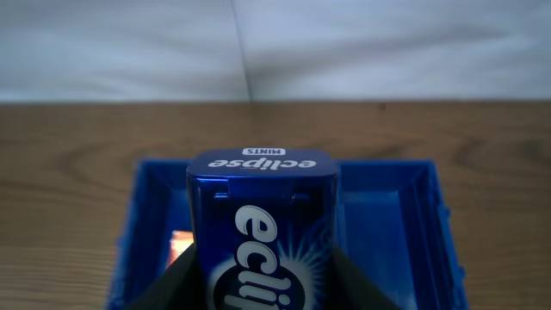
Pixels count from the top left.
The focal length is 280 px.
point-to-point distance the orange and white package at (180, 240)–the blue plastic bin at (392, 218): 0.242 m
